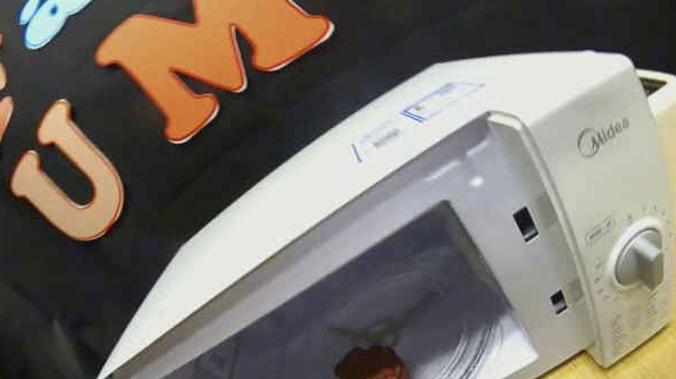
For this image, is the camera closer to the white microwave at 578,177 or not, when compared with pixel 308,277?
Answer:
yes
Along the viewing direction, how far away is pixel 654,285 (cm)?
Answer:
about 14.4 cm
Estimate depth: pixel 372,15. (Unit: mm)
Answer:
about 544 mm
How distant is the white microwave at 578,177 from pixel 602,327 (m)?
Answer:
about 0.127 m
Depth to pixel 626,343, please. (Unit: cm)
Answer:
about 18.0 cm
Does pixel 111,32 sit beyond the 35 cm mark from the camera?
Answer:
yes
